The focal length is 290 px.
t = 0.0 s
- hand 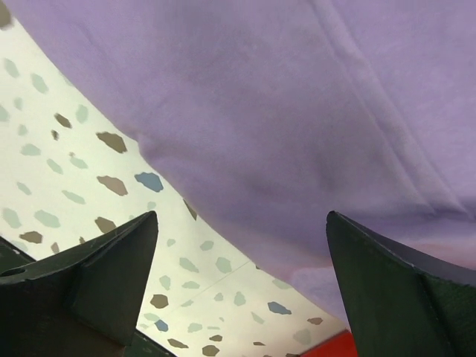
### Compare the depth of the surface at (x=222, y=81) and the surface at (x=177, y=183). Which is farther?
The surface at (x=177, y=183).

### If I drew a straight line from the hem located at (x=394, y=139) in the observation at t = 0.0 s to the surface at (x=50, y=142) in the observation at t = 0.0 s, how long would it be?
0.199 metres.

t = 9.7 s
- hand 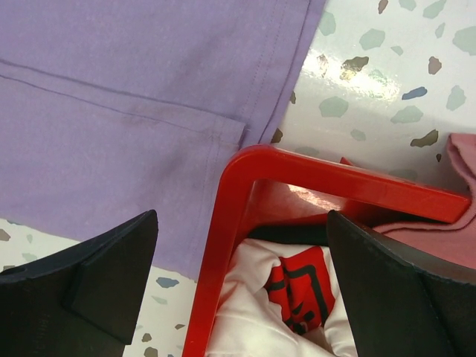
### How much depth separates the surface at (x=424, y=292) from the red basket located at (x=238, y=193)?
0.071 metres.

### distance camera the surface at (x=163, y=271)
0.251 metres.

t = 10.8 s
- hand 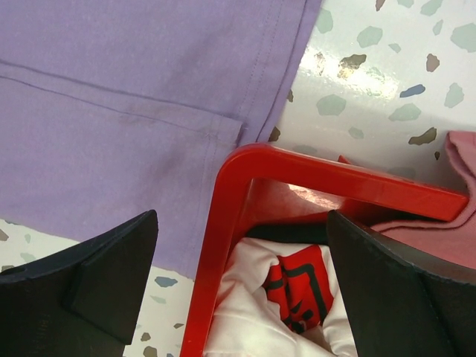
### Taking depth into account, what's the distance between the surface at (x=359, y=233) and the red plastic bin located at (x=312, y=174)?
0.035 metres.

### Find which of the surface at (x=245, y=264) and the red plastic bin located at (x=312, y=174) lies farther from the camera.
The surface at (x=245, y=264).

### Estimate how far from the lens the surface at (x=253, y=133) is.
0.207 metres.

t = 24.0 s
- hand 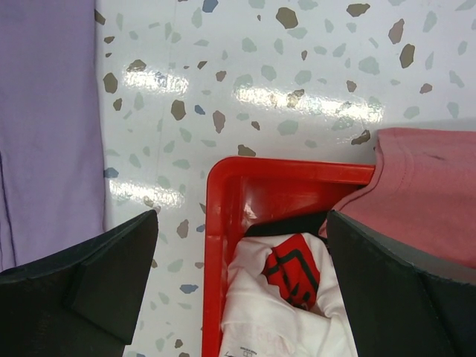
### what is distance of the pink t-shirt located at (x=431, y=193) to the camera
0.204 metres.

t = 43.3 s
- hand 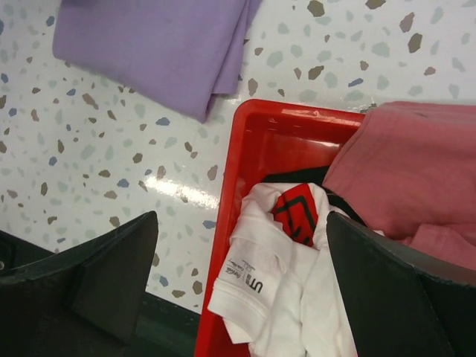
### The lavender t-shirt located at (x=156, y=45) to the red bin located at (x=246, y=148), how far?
0.191 metres.

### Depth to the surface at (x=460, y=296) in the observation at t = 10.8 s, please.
0.058 metres.

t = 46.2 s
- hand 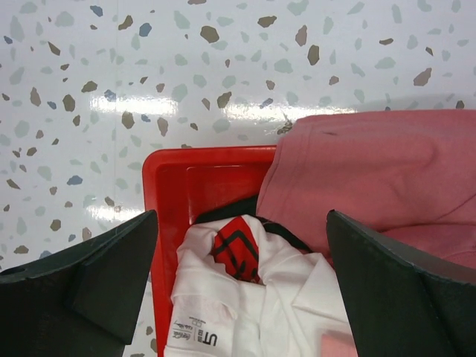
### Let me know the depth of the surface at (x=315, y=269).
0.261 metres.

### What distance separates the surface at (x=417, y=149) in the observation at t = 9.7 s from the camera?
0.207 metres.

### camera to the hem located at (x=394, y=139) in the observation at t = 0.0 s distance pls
0.148 metres.

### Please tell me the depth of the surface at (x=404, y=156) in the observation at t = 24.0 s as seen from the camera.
0.204 metres.

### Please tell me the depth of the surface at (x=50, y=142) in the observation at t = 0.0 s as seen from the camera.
0.180 metres.

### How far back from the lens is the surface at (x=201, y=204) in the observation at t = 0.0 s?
0.181 metres.

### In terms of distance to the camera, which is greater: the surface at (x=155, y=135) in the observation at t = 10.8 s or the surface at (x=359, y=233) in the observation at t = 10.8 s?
The surface at (x=155, y=135) in the observation at t = 10.8 s.

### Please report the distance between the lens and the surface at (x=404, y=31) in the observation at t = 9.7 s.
0.183 metres.

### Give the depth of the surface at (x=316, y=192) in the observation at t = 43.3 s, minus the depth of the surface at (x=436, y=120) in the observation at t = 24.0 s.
0.055 metres.

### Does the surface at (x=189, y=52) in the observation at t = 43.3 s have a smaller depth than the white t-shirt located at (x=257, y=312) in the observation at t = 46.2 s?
No.

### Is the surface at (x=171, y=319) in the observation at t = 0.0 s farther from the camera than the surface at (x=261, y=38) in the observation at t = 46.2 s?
No.

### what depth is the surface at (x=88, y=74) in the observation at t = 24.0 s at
0.281 metres.

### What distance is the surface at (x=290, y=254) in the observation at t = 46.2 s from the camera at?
0.285 metres.

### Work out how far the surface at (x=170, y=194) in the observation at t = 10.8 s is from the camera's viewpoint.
0.226 metres.

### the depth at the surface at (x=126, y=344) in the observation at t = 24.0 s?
0.111 metres.

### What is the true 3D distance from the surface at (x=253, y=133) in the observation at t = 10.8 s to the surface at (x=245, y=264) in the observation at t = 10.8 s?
0.094 metres.

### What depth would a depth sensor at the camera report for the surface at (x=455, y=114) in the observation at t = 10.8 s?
0.197 metres.

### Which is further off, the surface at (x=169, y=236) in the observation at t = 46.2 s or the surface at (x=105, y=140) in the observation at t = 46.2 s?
The surface at (x=105, y=140) in the observation at t = 46.2 s.

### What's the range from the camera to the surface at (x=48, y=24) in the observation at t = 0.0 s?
0.147 metres.

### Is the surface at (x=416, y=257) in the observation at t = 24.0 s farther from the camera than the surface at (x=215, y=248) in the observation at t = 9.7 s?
No.

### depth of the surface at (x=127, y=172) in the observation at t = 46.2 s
0.335 metres.

